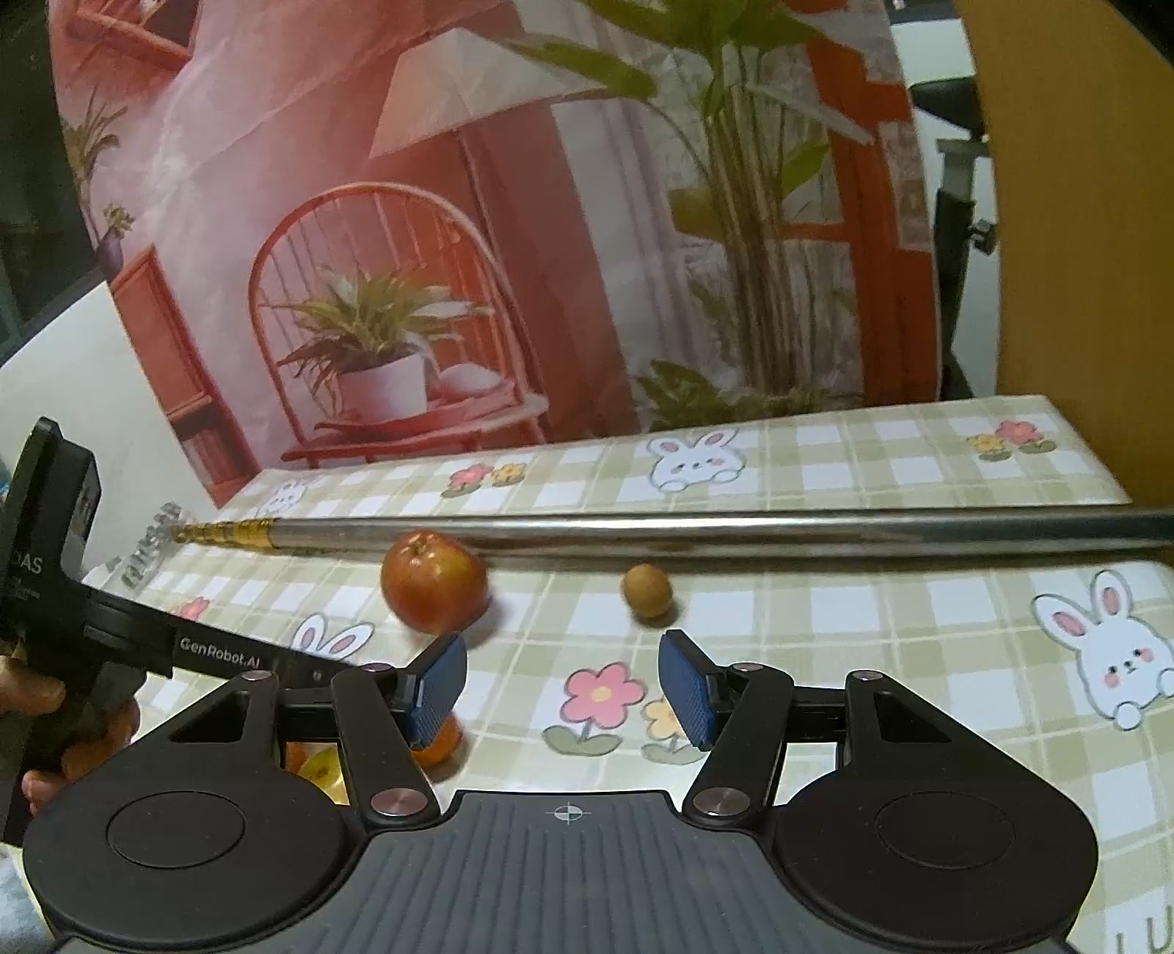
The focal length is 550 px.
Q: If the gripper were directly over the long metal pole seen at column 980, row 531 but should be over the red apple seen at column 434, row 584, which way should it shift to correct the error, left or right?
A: left
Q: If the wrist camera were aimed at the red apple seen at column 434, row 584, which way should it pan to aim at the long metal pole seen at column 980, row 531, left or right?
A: right
